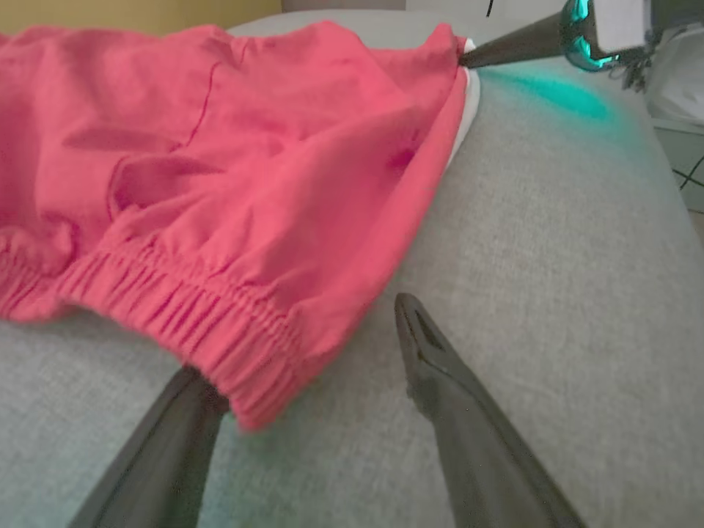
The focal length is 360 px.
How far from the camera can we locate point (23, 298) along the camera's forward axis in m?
0.105

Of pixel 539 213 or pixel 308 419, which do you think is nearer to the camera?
pixel 308 419

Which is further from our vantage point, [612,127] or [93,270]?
[612,127]

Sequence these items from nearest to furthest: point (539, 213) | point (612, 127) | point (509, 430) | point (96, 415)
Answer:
point (509, 430) → point (96, 415) → point (539, 213) → point (612, 127)

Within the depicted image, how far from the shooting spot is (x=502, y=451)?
0.200 ft

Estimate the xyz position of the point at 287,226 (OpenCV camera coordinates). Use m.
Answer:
(-0.019, -0.011, 0.105)

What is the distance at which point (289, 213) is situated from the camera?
108mm

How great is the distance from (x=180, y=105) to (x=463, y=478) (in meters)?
0.175

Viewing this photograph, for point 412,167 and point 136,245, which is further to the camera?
point 412,167

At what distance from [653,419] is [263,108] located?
0.179 m

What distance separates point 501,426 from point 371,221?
8.6 centimetres

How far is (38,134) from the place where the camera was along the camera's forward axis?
13.3 cm

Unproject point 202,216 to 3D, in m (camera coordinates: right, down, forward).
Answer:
(-0.046, -0.015, 0.108)

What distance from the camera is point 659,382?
0.356 feet

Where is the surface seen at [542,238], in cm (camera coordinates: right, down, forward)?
(7.4, -1.0, 14.4)

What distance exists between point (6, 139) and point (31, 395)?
0.343 feet

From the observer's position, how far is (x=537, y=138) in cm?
19.8

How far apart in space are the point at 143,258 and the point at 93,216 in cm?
3.8

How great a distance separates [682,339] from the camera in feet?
0.396

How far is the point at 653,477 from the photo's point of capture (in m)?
0.089

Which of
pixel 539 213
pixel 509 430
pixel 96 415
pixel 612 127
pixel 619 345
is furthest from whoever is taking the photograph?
pixel 612 127

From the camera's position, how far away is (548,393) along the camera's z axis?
0.102 meters

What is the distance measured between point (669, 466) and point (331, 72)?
0.725 ft
